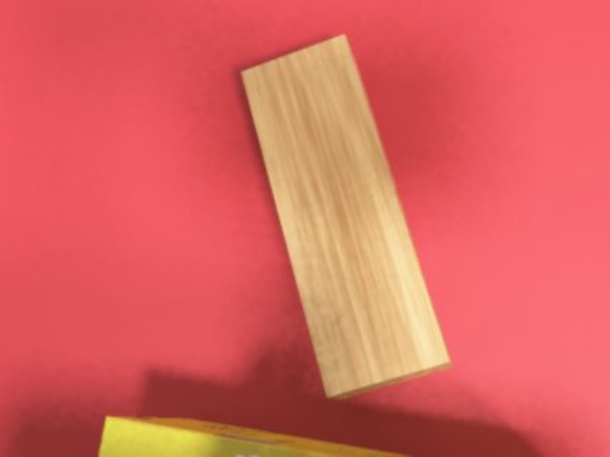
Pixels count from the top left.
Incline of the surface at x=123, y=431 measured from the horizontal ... 0°
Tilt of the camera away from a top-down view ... 19°
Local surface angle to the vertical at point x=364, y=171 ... 90°
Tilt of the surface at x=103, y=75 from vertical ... 90°
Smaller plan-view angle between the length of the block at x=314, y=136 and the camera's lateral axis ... 75°
